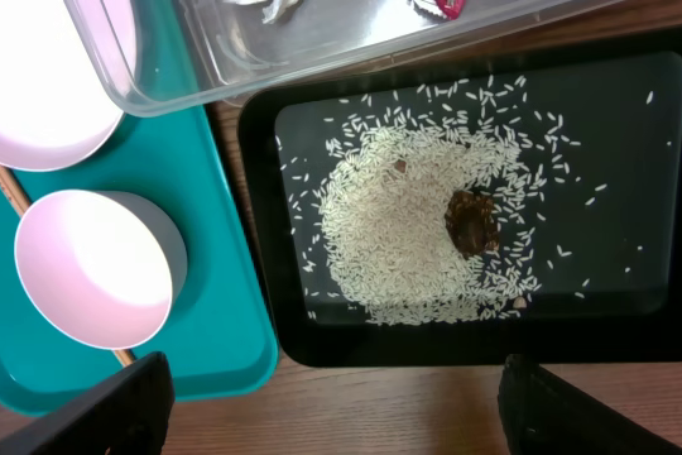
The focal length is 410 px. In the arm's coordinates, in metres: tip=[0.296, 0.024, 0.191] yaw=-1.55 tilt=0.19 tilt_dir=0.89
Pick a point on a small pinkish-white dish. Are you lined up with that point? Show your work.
Small pinkish-white dish: at (100, 247)
Spot straight below the gripper: (377, 191)
Offset right in the picture ≈ -0.213 m
Offset up in the picture ≈ -0.051 m
Picture right, in the arm's axes = (cos(yaw), sin(yaw)) = (cos(-1.55), sin(-1.55)) = (0.021, -1.000)
Picture up, in the arm's axes = (-sin(yaw), cos(yaw)) = (1.000, 0.021)
Move = offset right * picture right + offset up * picture up = -0.213 * (0.021, -1.000) + (-0.051) * (1.000, 0.021) = (-0.055, 0.212) m
Goal = tip + move = (0.296, 0.024) + (-0.055, 0.212) = (0.241, 0.236) m
Length of the move = sqrt((-0.055)^2 + 0.212^2) = 0.219 m
Lined up (within 0.02 m)? 0.219 >= 0.02, so no
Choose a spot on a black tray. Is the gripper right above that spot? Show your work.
Black tray: at (672, 333)
Spot straight below the gripper: (377, 191)
Offset right in the picture ≈ 0.191 m
Offset up in the picture ≈ -0.080 m
Picture right, in the arm's axes = (cos(yaw), sin(yaw)) = (cos(-1.55), sin(-1.55)) = (0.021, -1.000)
Picture up, in the arm's axes = (-sin(yaw), cos(yaw)) = (1.000, 0.021)
Move = offset right * picture right + offset up * picture up = 0.191 * (0.021, -1.000) + (-0.080) * (1.000, 0.021) = (-0.076, -0.193) m
Goal = tip + move = (0.296, 0.024) + (-0.076, -0.193) = (0.220, -0.169) m
Length of the move = sqrt((-0.076)^2 + (-0.193)^2) = 0.207 m
Lined up (within 0.02 m)? 0.207 >= 0.02, so no
